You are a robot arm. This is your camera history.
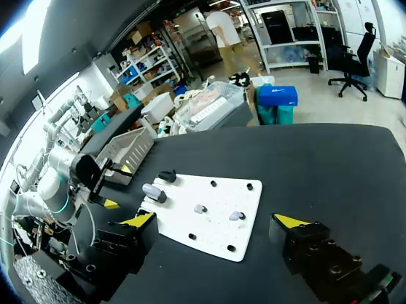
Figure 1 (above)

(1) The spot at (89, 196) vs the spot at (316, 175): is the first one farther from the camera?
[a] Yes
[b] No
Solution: [a]
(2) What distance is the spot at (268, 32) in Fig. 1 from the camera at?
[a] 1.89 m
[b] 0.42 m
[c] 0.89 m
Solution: [a]
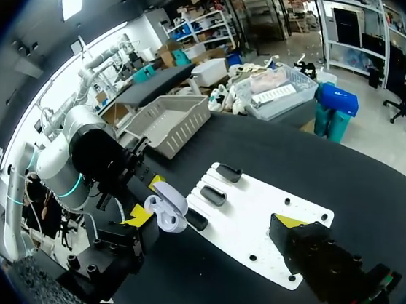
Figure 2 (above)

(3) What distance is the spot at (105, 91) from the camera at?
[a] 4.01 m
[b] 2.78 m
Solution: [b]
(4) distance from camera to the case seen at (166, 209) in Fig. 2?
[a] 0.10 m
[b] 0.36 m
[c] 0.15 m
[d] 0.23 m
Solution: [c]
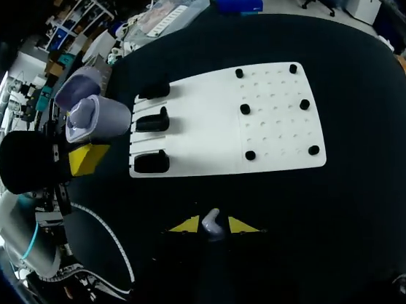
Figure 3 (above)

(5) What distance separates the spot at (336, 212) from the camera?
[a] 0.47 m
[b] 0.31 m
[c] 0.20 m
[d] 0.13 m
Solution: [d]
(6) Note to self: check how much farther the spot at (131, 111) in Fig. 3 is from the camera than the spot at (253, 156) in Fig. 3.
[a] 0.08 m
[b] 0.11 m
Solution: [b]
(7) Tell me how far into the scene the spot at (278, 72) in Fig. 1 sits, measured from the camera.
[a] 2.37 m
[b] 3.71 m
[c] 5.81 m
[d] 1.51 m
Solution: [a]
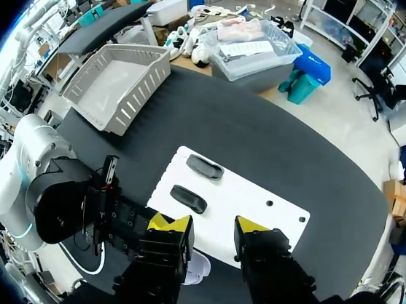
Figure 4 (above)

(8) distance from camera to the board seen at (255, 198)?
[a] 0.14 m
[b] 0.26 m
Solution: [b]
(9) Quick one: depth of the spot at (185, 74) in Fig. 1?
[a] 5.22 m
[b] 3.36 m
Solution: [b]
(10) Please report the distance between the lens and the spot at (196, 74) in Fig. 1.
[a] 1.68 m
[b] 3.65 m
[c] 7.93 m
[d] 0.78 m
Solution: [b]
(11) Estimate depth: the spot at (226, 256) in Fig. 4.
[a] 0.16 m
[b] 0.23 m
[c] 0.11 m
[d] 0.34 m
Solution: [b]
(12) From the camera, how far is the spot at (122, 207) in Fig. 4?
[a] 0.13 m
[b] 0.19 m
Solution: [a]
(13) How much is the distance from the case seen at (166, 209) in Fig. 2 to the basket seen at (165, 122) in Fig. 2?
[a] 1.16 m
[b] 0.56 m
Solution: [b]
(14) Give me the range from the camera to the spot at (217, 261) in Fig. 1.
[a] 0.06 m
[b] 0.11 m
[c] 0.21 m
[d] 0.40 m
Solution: [c]
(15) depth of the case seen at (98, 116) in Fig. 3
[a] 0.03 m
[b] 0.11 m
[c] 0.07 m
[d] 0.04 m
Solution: [c]
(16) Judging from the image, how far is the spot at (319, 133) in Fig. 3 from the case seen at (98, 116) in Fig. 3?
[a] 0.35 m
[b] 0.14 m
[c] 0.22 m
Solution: [c]
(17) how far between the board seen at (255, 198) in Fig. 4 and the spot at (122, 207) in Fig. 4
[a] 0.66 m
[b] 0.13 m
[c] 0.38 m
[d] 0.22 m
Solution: [d]
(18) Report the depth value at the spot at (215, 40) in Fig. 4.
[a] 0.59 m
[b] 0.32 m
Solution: [a]
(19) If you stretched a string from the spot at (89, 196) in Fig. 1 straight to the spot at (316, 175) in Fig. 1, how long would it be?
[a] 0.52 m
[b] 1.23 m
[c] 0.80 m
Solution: [a]
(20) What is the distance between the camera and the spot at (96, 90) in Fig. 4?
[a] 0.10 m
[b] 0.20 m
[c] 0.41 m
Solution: [c]
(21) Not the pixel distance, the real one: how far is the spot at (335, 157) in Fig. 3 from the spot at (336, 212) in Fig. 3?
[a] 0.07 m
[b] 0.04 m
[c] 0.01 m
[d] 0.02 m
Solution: [a]
